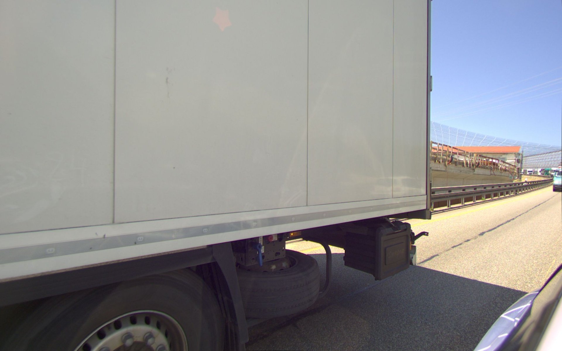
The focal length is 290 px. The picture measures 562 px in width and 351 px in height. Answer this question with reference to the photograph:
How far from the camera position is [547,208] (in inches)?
505

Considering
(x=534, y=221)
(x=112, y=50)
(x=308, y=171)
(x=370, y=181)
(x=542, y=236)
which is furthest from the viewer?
(x=534, y=221)

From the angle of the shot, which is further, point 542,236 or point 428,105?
point 542,236

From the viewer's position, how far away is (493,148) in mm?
75312

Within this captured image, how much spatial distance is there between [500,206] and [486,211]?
280 cm

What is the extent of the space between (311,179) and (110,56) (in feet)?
4.57

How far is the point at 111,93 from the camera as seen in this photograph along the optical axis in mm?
1183

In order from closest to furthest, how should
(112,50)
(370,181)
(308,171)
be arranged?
(112,50) → (308,171) → (370,181)

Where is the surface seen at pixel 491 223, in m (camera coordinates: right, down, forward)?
(6.60, 1.53, 8.98)

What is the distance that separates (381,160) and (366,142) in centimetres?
30

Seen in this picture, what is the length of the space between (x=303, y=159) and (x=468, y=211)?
1266 cm

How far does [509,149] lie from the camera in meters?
72.0

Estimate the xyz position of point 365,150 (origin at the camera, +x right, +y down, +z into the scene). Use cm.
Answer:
(77, -18, 252)

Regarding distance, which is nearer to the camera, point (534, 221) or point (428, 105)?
point (428, 105)

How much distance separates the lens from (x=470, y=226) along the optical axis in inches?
329

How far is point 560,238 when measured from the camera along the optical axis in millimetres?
6945

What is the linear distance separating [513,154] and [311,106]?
3528 inches

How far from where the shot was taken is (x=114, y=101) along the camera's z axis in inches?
46.4

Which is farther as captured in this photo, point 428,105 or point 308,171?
point 428,105

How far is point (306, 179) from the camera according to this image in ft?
6.79

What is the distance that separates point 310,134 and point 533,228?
9.71 meters

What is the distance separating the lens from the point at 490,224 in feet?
28.6

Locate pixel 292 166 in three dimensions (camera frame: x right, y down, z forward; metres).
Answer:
(0.09, -0.03, 1.70)
